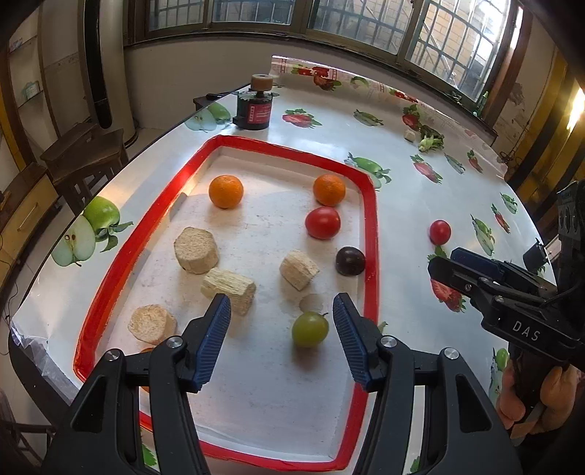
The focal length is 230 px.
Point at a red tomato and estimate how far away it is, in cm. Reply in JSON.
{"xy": [324, 221], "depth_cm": 20.5}
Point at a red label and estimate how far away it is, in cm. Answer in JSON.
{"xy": [259, 114], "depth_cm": 31.5}
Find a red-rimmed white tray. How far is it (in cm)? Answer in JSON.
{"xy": [277, 406], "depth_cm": 13.0}
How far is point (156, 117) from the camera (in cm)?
152.7
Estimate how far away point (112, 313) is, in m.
0.139
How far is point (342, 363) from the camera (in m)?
0.155
